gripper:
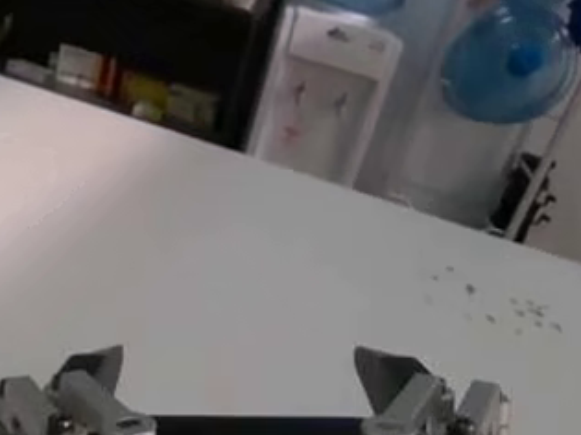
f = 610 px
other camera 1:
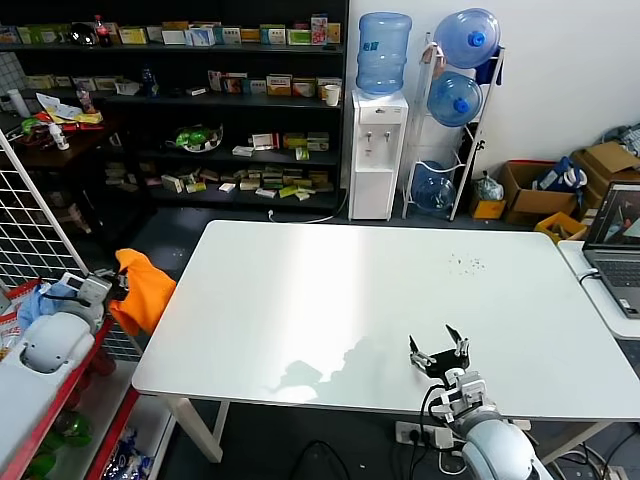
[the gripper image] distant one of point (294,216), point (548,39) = point (548,39)
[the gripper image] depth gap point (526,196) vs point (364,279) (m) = 1.16
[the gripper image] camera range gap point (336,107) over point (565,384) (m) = 1.13
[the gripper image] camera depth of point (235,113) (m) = 1.70
